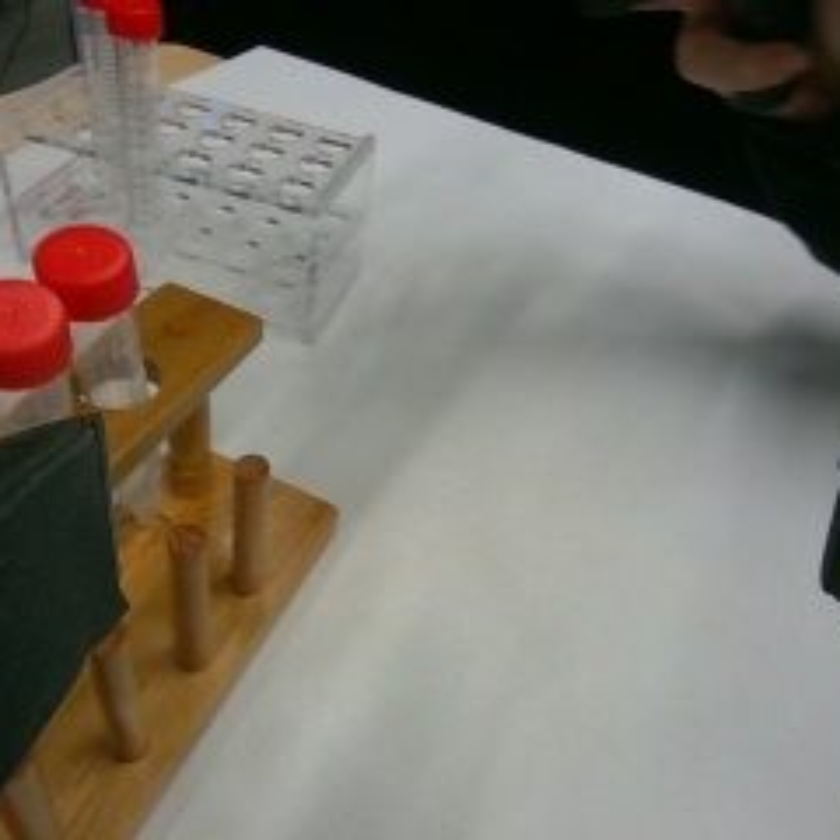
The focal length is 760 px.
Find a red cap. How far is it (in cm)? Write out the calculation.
Location: (8, 323)
Endpoints: (12, 281), (12, 386)
Apparent size = 386 - 281 = 105 px
True size ≈ 2.1 cm
Depth = focal length · true size / apparent size = 760 · 2.1 / 105 = 15.2 cm
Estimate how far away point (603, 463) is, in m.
0.331
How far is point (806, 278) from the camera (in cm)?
48.0
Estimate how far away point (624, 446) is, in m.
0.341
